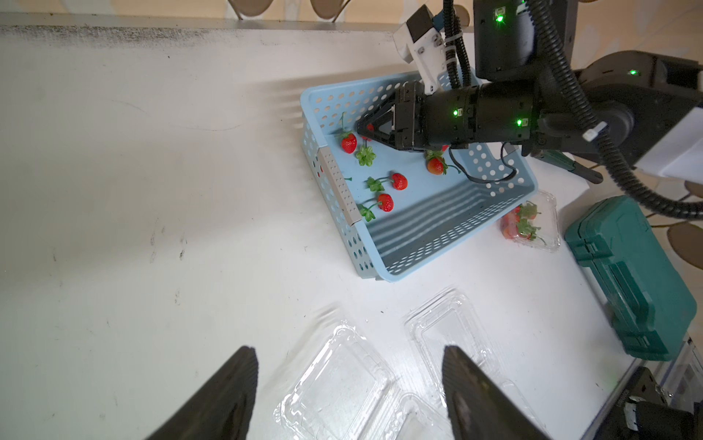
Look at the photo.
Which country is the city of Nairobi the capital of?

Nairobi is the capital of Kenya.

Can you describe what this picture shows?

A black robot arm reaches into a light blue basket holding a few strawberries on a white table, with clear plastic containers and a green case nearby.

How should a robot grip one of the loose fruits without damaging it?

Gently, ideally by the stem

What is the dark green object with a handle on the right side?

A hard plastic carrying case

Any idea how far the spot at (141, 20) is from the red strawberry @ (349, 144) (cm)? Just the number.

30.2

